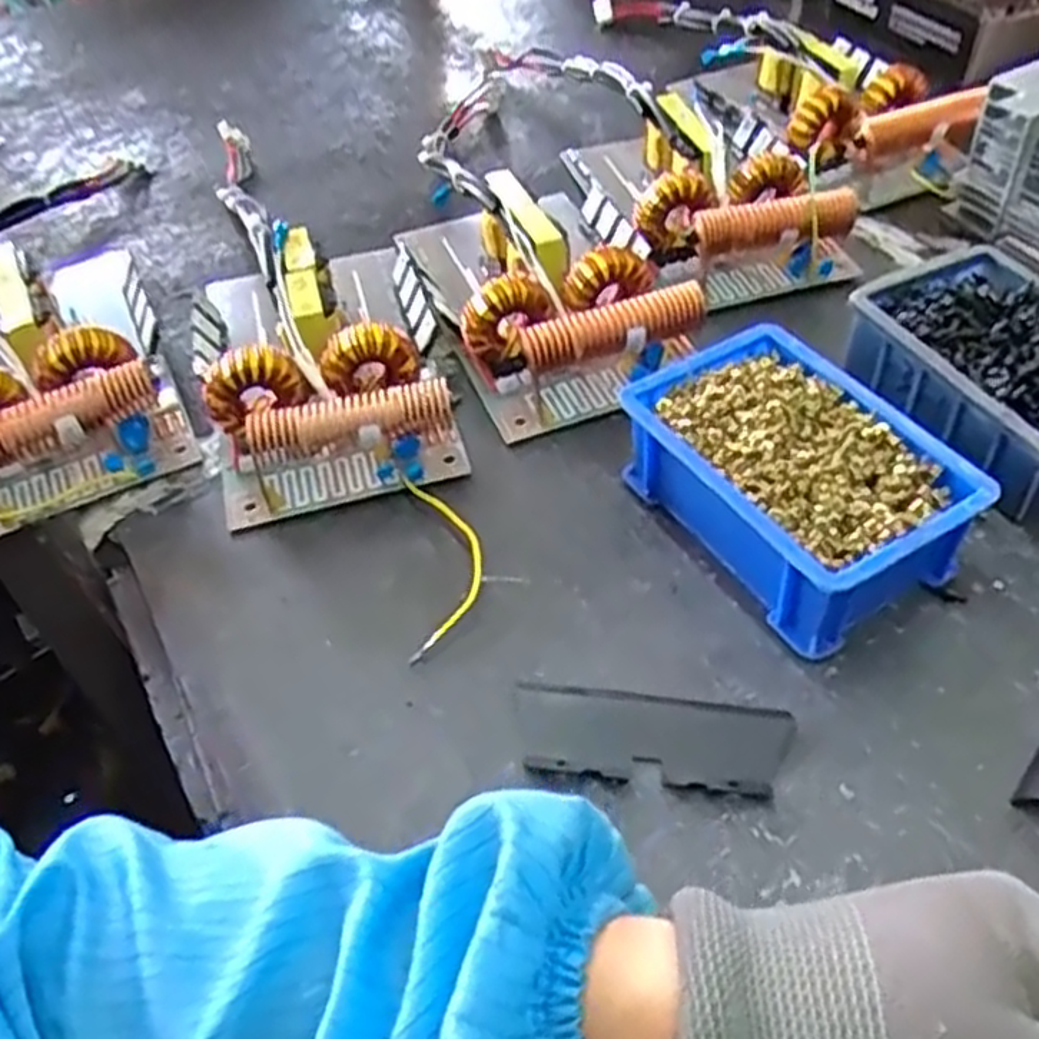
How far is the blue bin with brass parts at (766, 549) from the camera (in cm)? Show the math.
Endpoints: (703, 348), (941, 586)
Physical size ≈ 15.6 cm
Apparent size = √((941 − 703)² + (586 − 348)²) = 337 px
Focal length ≈ 990 px
Distance from the camera = focal length × physical size / apparent size = 990 × 15.6 / 337 = 45.8 cm
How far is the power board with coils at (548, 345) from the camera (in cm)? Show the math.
Endpoints: (419, 148), (703, 315)
Physical size ≈ 19.2 cm
Apparent size = √((703 − 419)² + (315 − 148)²) = 329 px
Distance from the camera = focal length × physical size / apparent size = 990 × 19.2 / 329 = 57.8 cm
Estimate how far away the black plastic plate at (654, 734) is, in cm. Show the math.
Endpoints: (517, 725), (786, 756)
Physical size ≈ 10.9 cm
Apparent size = √((786 − 517)² + (756 − 725)²) = 271 px
Distance from the camera = focal length × physical size / apparent size = 990 × 10.9 / 271 = 39.8 cm
